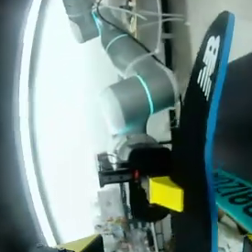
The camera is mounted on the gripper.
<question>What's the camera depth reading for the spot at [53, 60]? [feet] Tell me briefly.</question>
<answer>About 10.0 ft.</answer>
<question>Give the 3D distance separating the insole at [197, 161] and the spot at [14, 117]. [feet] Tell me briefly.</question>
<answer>They're about 10.6 ft apart.</answer>
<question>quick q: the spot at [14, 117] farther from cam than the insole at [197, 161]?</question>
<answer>yes</answer>
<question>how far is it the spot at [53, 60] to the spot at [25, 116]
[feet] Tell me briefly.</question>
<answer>It comes to 3.3 ft.</answer>
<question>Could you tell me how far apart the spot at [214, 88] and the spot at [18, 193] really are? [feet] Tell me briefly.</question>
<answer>I'd say 11.2 ft.</answer>
